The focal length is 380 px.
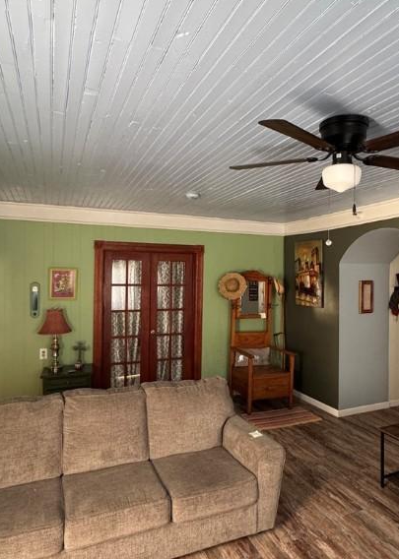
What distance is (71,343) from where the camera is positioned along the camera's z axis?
15.9 ft

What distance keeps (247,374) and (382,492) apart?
2.17 metres

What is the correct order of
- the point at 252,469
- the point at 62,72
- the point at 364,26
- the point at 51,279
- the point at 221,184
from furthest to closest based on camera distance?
the point at 51,279
the point at 221,184
the point at 252,469
the point at 62,72
the point at 364,26

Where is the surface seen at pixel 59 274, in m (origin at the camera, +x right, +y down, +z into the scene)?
(-1.72, -0.06, 4.83)

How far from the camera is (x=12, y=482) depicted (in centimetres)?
230

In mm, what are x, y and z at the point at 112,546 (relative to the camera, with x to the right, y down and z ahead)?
(-472, 1463, 2075)

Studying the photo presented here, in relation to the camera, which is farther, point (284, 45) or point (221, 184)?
point (221, 184)

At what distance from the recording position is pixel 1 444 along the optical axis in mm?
2340

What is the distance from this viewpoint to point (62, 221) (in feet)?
15.9

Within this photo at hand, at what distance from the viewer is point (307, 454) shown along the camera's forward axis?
367 cm

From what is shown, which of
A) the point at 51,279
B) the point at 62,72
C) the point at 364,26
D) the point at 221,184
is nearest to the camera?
the point at 364,26

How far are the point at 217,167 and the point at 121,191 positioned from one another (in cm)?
127

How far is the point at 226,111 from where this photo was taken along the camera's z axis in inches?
82.7

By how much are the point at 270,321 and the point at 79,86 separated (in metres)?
4.44

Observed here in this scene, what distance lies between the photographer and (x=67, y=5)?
1347 millimetres

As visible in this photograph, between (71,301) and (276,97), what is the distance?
147 inches

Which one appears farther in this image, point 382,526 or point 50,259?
point 50,259

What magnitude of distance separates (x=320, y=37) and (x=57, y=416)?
2.50 metres

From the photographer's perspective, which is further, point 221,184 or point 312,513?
point 221,184

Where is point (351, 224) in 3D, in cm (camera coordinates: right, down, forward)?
(182, -65, 453)

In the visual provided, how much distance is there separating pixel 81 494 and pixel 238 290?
11.8 ft

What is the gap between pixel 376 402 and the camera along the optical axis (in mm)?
4995

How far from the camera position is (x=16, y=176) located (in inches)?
138
